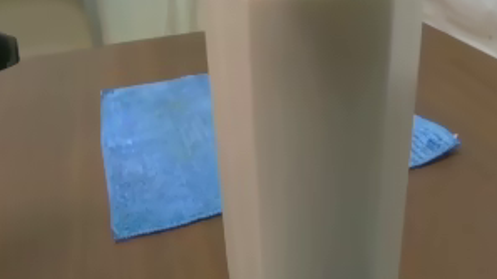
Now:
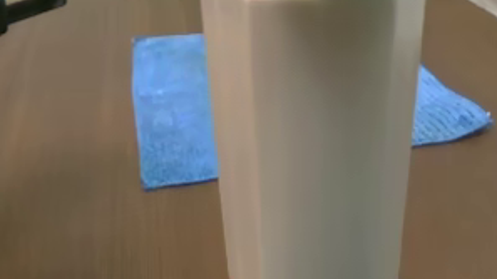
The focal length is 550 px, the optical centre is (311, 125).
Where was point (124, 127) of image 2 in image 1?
[94, 180]
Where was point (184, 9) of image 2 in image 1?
[154, 56]
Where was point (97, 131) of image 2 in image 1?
[67, 186]
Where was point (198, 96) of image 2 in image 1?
[168, 142]
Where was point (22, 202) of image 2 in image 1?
out of view
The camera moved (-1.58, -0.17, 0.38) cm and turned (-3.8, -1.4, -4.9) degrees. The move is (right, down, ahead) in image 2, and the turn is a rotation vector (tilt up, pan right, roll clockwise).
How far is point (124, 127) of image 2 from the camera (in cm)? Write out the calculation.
In image 1: (94, 180)
Lens distortion: small
With the camera's turn undone = (94, 180) rotated by (3.8, 1.4, 4.9) degrees = (108, 125)
Shift in x = 108 - 124 = -16 px
Pixels from centre = 108 - 311 = -203 px
Depth = (focal length * move right - pixels from centre * move ahead) / shift = (550 * (-1.58) - (-203) * 0.38) / (-16) = (-869 - (-77.14)) / (-16) = -791.86 / (-16) = 49.5 cm
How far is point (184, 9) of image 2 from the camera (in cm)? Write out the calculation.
In image 1: (154, 56)
Lens distortion: small
With the camera's turn undone = (154, 56) rotated by (3.8, 1.4, 4.9) degrees = (175, 6)
Shift in x = 175 - 184 = -9 px, too small to triangulate
Depth ~ 76.7 cm
